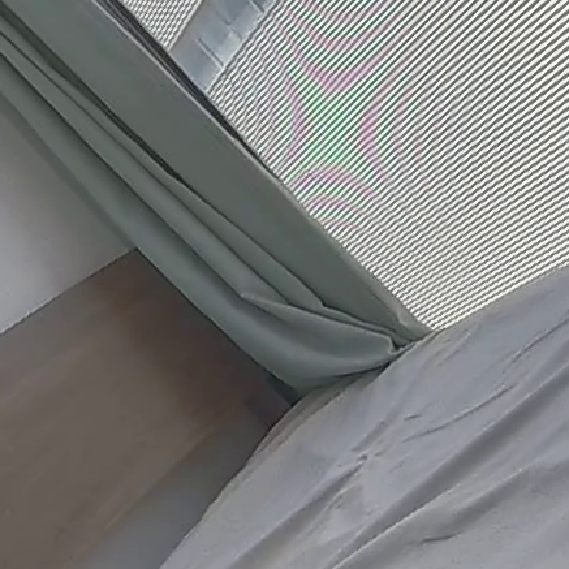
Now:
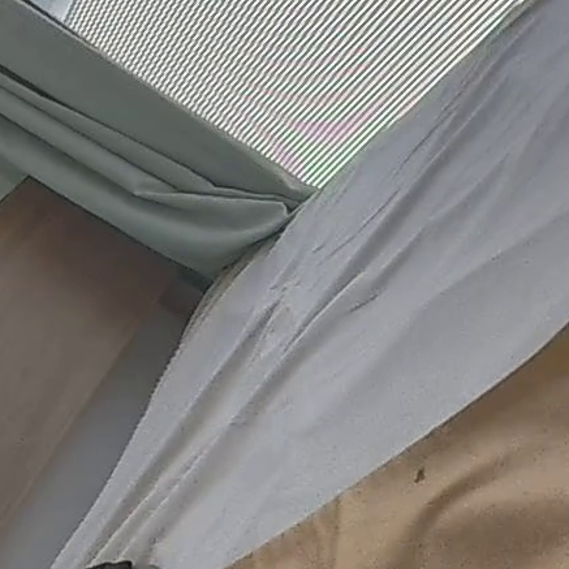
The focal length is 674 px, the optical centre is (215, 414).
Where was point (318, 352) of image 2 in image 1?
out of view
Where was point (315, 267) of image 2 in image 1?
[403, 442]
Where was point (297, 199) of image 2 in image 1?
[406, 338]
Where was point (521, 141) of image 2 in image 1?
out of view
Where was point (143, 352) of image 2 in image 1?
[213, 455]
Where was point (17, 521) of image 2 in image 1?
out of view
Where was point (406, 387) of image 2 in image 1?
out of view
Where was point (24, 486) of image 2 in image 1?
out of view
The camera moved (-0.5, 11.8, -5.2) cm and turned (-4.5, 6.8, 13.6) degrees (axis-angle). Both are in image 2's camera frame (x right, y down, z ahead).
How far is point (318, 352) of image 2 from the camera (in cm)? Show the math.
In image 1: out of view, so can't triangulate
Depth by eye: about 59.8 cm
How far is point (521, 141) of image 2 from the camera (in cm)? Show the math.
In image 1: out of view, so can't triangulate
Depth by eye: about 50.7 cm
